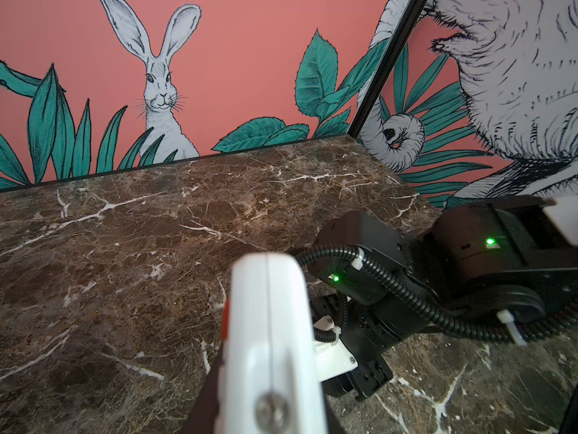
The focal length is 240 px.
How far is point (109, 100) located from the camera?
16.19 inches

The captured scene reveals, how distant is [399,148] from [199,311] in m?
0.767

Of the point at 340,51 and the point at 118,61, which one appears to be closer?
the point at 118,61

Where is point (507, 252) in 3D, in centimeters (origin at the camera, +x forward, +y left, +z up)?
(18.1, -14.3, -2.1)

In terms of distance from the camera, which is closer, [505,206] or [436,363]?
[505,206]

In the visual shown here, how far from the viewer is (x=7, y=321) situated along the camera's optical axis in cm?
26.9

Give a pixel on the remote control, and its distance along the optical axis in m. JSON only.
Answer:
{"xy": [269, 330], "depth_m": 0.067}

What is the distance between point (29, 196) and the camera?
375mm

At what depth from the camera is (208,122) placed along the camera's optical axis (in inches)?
22.31

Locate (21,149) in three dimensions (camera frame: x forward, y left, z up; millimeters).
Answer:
(373, 475, 111)

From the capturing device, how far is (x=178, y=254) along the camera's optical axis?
39.9 cm

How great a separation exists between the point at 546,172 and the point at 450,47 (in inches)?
13.98

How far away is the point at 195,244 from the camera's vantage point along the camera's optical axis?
422 mm

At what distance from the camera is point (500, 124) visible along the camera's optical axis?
2.104ft

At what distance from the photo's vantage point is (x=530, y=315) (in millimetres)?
174

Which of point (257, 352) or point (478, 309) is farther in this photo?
point (478, 309)

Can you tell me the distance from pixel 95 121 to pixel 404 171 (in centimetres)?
85.1

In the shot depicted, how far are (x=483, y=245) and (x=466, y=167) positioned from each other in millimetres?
636
